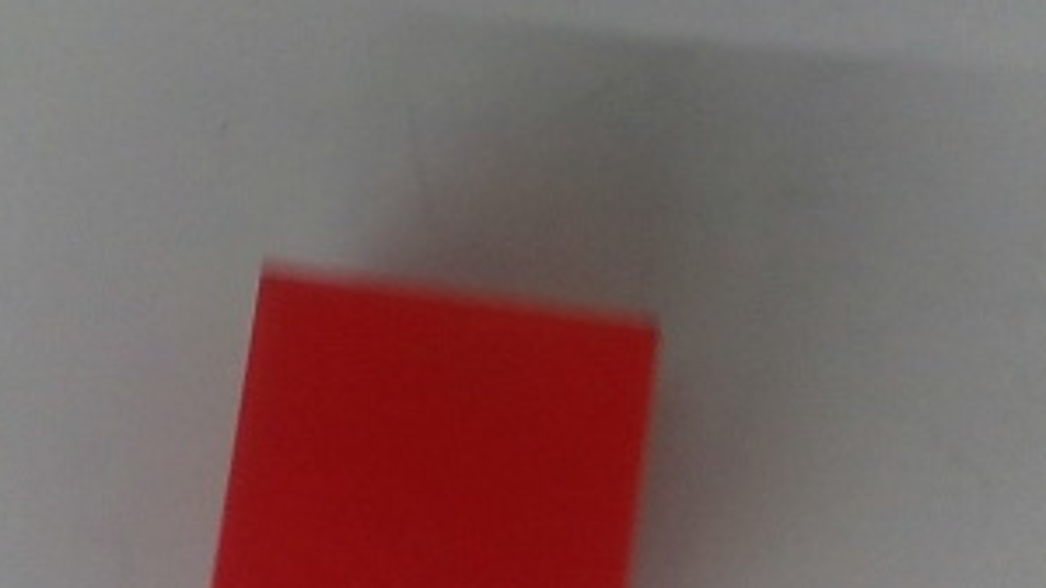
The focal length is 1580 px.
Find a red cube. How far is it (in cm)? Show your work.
Pixel: (435, 498)
Endpoints: (230, 474), (635, 532)
Apparent size = √((635 - 230)² + (532 - 474)²) = 409 px
Real size ≈ 4.9 cm
Depth = focal length × real size / apparent size = 1580 × 4.9 / 409 = 18.9 cm
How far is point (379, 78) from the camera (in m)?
0.25
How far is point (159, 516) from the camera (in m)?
0.24
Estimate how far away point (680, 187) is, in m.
0.25
